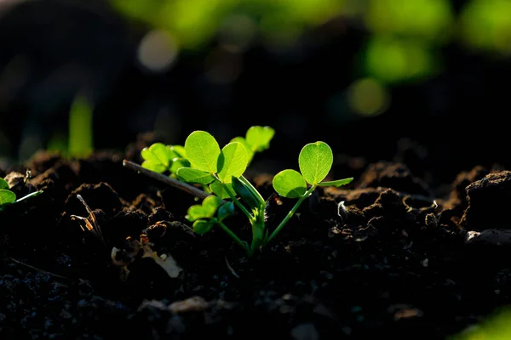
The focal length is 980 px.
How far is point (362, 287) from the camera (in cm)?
25.4
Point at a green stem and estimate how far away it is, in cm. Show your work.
Position in the image: (291, 212)
Edge pixels: (266, 242), (314, 185)
Size in the image = √((314 - 266)² + (242 - 185)²) = 75 px
Real size ≈ 2.0 cm
Depth = focal length · real size / size in the image = 980 · 2.0 / 75 = 26.1 cm
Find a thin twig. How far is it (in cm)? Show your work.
Position in the image: (166, 179)
Edge pixels: (123, 161), (208, 195)
Size in the image = √((208 - 123)² + (195 - 161)²) = 92 px
Real size ≈ 2.7 cm
Depth = focal length · real size / size in the image = 980 · 2.7 / 92 = 28.8 cm
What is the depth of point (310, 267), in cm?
26.1
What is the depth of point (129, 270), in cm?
26.6
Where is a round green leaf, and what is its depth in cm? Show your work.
Position in the image: (315, 161)
Edge pixels: (310, 184), (320, 142)
Size in the image = √((320 - 310)² + (184 - 142)²) = 43 px
Real size ≈ 1.2 cm
Depth = focal length · real size / size in the image = 980 · 1.2 / 43 = 27.3 cm
